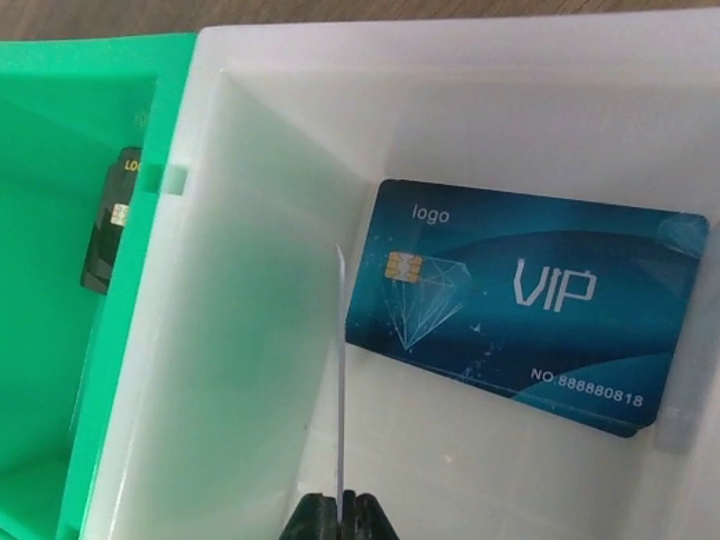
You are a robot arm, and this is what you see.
1. Please say whether the dark blue VIP card is narrow enough for gripper fingers that open to 2 cm.
A) No
B) Yes
A
2. Right or left? Which way must the dark blue VIP card be moved for it to appear horizontally centred in the photo?
A) right
B) left
B
